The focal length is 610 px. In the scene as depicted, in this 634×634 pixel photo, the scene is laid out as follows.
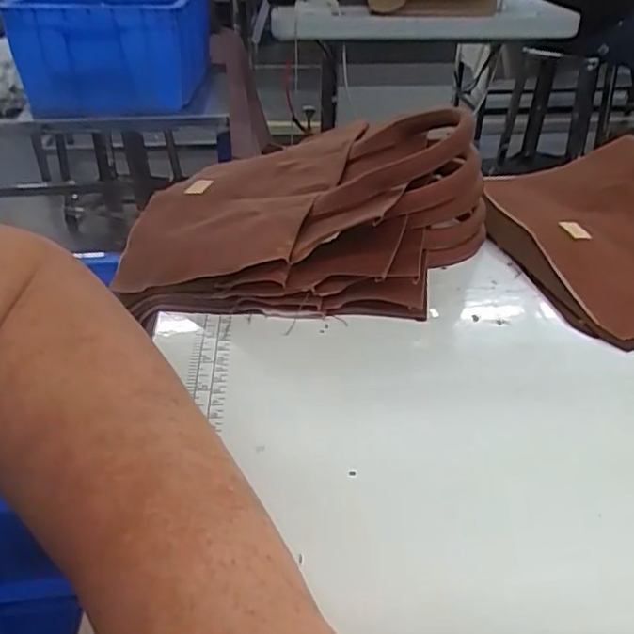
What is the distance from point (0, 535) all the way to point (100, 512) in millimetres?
455

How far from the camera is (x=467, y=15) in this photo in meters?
1.455

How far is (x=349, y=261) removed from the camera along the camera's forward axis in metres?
0.383

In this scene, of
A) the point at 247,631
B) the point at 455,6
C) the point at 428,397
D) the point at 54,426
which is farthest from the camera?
the point at 455,6

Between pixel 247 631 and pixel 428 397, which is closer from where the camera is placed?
pixel 247 631

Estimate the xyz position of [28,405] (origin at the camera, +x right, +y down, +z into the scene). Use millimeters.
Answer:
(-112, 34, 237)

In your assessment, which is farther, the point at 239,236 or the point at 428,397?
the point at 239,236

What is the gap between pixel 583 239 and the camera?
47.3 centimetres

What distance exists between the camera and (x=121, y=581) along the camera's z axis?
0.632 ft

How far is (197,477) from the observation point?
221 mm

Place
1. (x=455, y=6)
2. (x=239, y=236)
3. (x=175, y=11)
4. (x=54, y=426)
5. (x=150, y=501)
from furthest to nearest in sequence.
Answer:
(x=455, y=6)
(x=175, y=11)
(x=239, y=236)
(x=54, y=426)
(x=150, y=501)

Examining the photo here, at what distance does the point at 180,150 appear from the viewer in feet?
7.836

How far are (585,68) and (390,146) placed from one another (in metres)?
2.238

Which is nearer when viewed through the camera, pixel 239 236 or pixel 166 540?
pixel 166 540

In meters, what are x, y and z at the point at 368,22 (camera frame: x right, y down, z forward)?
(0.119, -0.682, 1.417)

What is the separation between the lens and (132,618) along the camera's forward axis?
0.185 metres

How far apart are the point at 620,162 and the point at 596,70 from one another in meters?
2.171

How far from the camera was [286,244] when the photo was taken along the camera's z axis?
1.288ft

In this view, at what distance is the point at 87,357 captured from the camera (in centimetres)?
24.7

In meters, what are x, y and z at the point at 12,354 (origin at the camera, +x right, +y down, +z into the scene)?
(-0.123, 0.015, 0.248)

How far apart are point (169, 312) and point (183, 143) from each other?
7.024 feet

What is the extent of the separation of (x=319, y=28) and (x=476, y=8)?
396 millimetres
